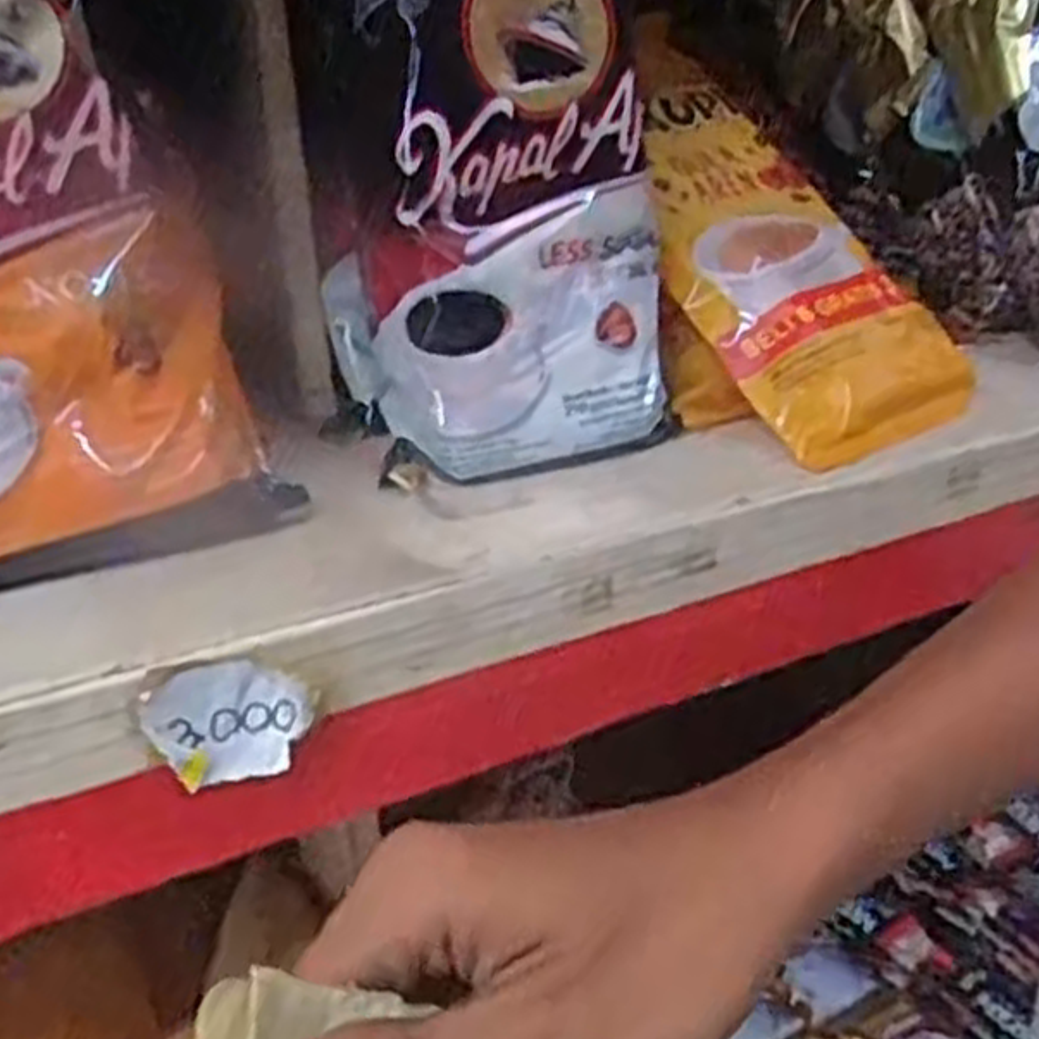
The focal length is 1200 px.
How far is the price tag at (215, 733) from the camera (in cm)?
31.7
